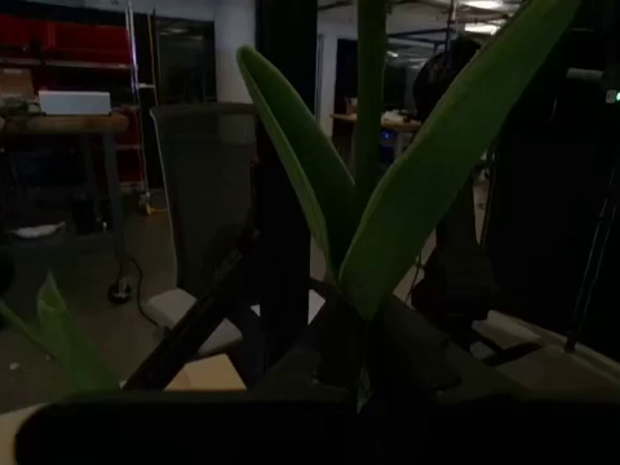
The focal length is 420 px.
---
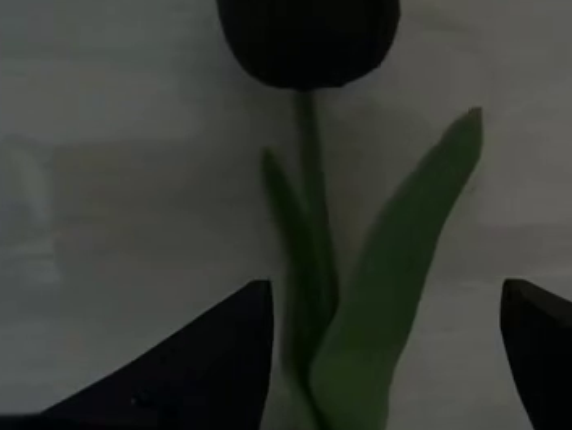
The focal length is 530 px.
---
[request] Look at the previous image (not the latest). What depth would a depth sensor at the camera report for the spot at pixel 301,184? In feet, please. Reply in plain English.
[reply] Measured from the camera, the spot at pixel 301,184 is 0.3 feet away.
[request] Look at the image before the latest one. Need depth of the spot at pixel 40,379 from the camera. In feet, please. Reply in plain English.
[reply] The spot at pixel 40,379 lies at roughly 5.4 feet from the camera.
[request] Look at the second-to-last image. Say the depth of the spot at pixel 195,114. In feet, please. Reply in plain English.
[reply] The range from the camera to the spot at pixel 195,114 is 3.6 feet.
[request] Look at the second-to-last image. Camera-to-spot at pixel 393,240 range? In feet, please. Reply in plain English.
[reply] Judging by eye, the spot at pixel 393,240 is 0.3 feet from the camera.
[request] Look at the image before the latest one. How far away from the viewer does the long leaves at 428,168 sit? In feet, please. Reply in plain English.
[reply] The distance from the camera to the long leaves at 428,168 comes out to 0.3 feet.
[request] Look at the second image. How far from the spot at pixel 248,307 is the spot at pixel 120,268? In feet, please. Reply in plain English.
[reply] The real-world distance between the spot at pixel 120,268 and the spot at pixel 248,307 is approximately 0.2 feet.
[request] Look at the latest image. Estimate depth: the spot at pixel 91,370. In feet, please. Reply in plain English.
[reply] The camera depth at the spot at pixel 91,370 is 0.5 feet.
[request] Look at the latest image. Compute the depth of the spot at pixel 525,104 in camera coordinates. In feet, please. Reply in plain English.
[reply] The camera sees the spot at pixel 525,104 at a depth of 0.4 feet.
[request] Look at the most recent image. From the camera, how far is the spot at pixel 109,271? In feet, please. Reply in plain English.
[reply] From where the picture was taken, the spot at pixel 109,271 is about 0.4 feet away.
